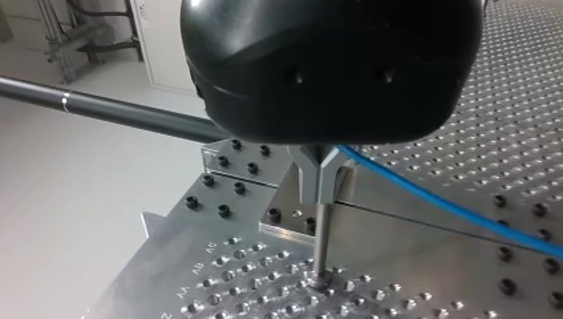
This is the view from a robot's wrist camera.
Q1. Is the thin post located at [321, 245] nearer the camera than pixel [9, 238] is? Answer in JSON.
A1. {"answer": true}

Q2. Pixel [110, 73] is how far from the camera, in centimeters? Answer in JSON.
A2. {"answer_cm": 203.1}

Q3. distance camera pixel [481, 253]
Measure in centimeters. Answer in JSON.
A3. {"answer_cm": 30.0}

